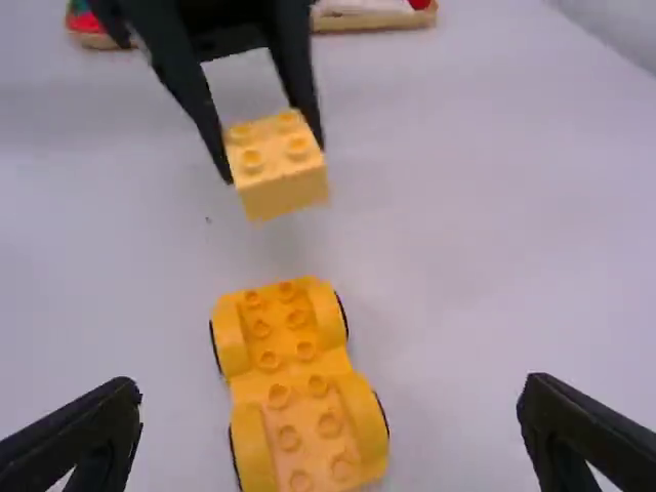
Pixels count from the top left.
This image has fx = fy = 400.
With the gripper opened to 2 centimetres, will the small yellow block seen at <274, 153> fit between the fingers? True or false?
False
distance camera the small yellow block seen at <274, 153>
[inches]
5.6 inches
